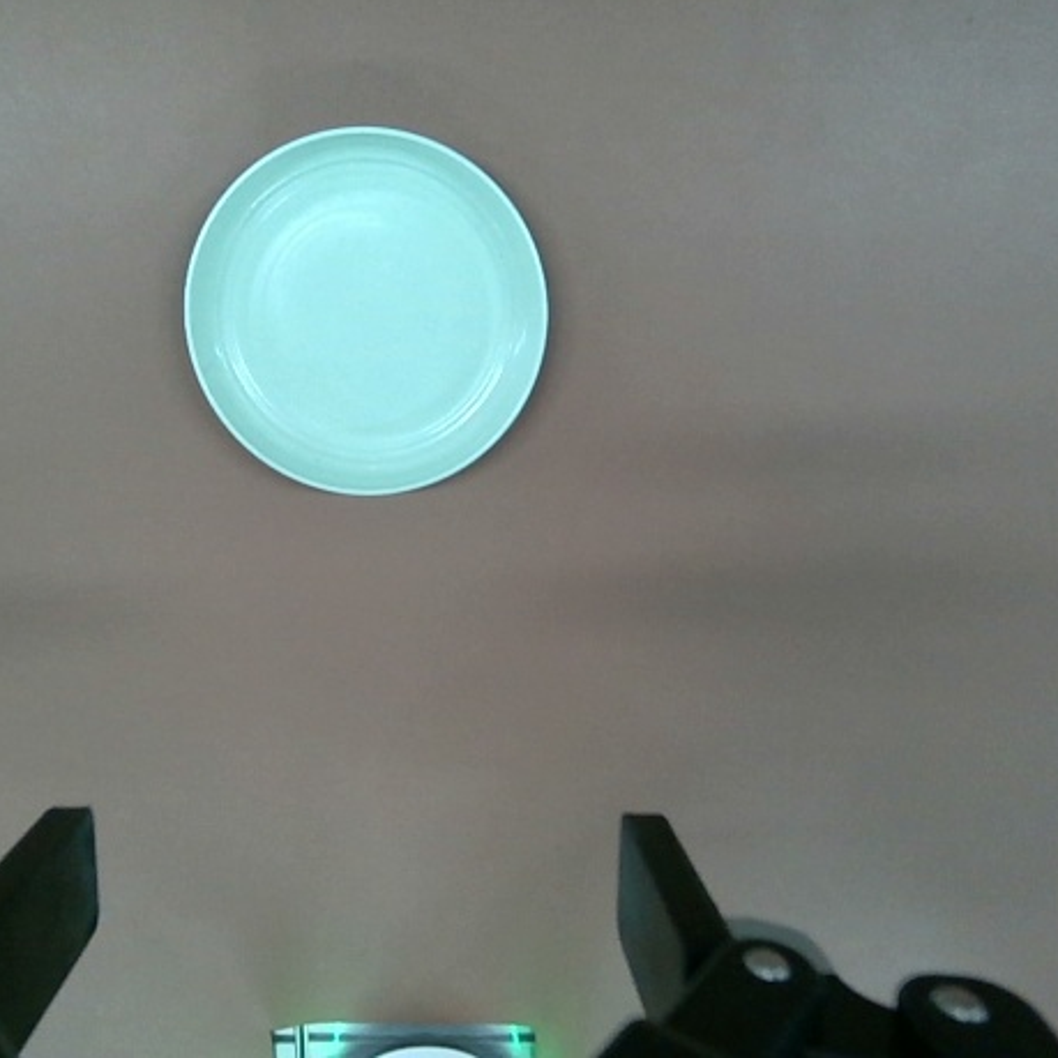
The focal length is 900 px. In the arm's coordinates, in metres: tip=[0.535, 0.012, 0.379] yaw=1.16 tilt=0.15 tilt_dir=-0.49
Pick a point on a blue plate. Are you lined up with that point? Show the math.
Blue plate: at (365, 291)
Where the gripper would land: (406, 444)
Error right in the image ≈ -0.022 m
Error up in the image ≈ 0.088 m
Image right, in the arm's axes = (cos(yaw), sin(yaw)) = (cos(1.16), sin(1.16)) = (0.399, 0.917)
Image up, in the arm's axes = (-sin(yaw), cos(yaw)) = (-0.917, 0.399)
Move = error right × image right + error up × image up = -0.022 × (0.399, 0.917) + 0.088 × (-0.917, 0.399) = (-0.089, 0.015) m
Goal = tip + move = (0.535, 0.012) + (-0.089, 0.015) = (0.446, 0.027) m
Distance to move = √((-0.089)² + 0.015²) = 0.090 m
Lined up (within 0.02 m)? 0.090 ≥ 0.02, so no
